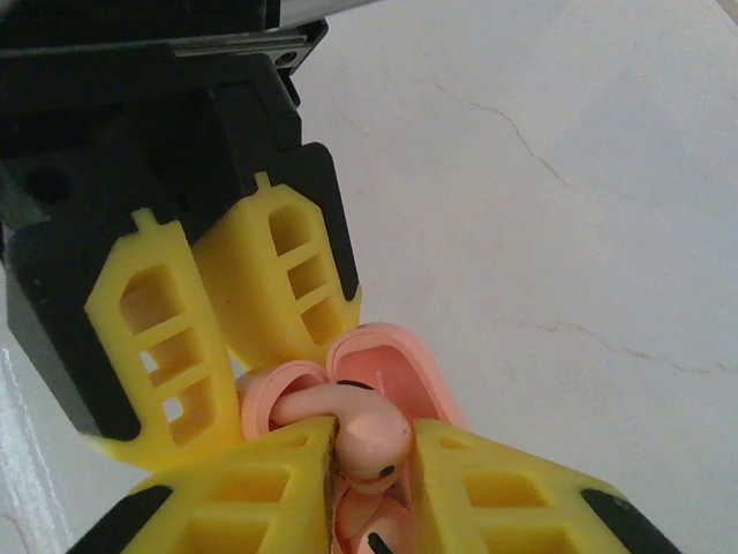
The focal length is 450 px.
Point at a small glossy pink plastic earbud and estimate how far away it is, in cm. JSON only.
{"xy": [373, 447], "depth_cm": 8.1}
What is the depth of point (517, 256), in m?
0.286
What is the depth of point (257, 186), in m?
0.093
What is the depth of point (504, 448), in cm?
7.6
